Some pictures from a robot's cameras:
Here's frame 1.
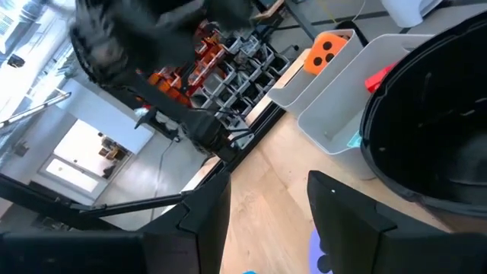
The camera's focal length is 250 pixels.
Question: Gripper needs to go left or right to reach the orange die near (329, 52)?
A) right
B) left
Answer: A)

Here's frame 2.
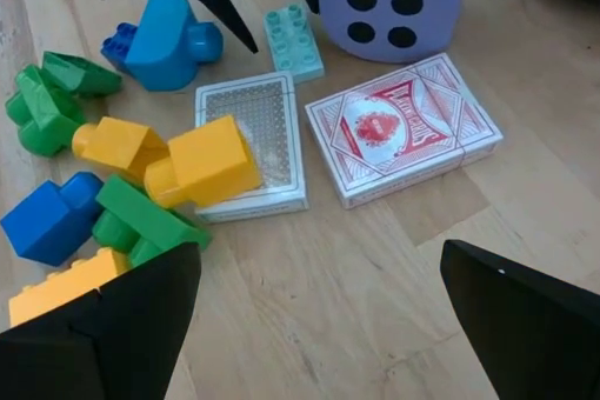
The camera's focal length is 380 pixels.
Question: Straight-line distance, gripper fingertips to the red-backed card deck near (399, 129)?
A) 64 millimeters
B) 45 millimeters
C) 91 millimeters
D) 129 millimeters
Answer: D)

